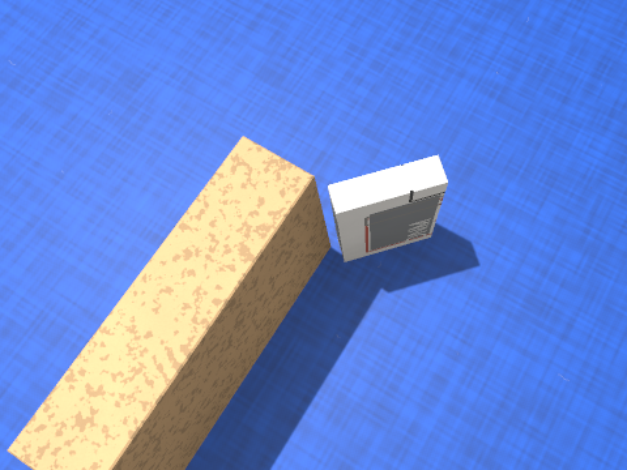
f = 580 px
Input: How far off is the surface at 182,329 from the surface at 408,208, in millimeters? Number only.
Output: 117
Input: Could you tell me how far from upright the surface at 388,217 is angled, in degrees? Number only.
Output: 0
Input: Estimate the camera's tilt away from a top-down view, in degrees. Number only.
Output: 19
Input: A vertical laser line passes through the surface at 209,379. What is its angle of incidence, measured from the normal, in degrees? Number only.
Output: 90
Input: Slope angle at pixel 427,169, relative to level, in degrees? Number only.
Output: 0
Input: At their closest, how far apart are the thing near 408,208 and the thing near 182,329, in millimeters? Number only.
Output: 5
